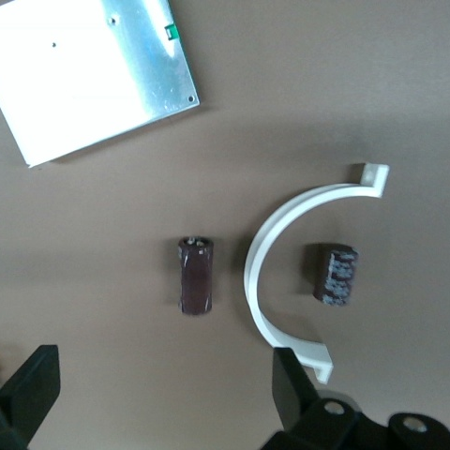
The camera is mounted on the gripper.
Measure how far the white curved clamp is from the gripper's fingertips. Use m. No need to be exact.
0.21 m

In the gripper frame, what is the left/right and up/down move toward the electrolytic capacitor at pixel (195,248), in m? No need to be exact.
Right 0.02 m / up 0.04 m

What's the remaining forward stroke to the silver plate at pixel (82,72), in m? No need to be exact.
0.09 m

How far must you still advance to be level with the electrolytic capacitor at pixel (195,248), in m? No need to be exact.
0.13 m

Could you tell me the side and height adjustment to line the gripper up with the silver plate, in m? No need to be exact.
Left 0.06 m / up 0.16 m

